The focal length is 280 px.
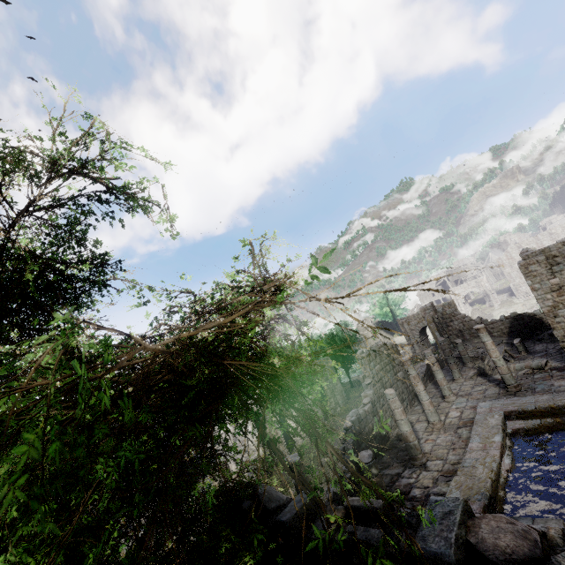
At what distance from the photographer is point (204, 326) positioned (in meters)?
1.62

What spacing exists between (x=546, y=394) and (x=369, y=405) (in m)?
8.80

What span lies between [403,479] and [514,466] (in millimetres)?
4230

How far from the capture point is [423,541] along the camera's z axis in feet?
10.2

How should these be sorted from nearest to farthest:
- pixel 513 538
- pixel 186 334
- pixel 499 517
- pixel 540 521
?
pixel 186 334 → pixel 513 538 → pixel 499 517 → pixel 540 521

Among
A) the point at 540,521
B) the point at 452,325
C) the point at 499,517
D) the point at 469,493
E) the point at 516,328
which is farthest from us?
the point at 452,325

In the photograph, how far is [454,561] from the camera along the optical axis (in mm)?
2846

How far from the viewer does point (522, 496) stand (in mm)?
9539

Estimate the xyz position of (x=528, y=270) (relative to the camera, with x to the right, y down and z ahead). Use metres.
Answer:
(14.71, -0.71, 16.91)

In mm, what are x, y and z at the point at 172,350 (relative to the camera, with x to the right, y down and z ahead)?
(-695, 427, 1785)

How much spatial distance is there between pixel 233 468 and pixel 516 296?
59.8m

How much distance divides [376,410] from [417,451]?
3.76 m

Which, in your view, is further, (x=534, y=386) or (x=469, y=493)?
(x=534, y=386)

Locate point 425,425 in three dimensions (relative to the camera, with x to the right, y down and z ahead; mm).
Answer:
(8236, 8236, 16219)

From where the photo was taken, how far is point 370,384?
17.7 meters

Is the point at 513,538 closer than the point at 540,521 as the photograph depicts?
Yes

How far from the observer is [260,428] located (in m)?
1.86

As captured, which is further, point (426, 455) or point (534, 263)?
point (534, 263)

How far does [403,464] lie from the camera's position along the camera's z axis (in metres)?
13.5

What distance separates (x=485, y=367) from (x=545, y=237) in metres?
48.6

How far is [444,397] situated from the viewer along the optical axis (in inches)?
725

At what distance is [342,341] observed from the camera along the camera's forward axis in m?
41.2

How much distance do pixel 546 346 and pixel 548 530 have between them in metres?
24.8
